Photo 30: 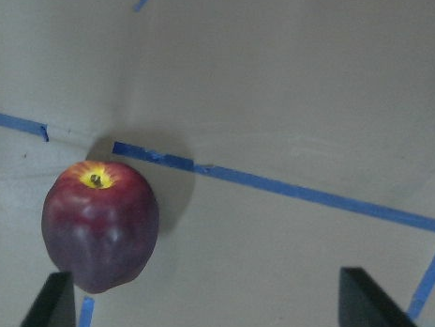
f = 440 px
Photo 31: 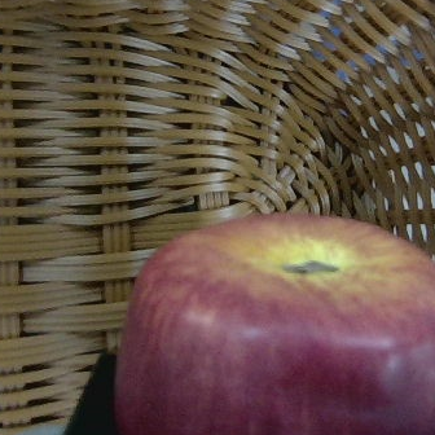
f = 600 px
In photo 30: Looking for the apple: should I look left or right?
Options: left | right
left

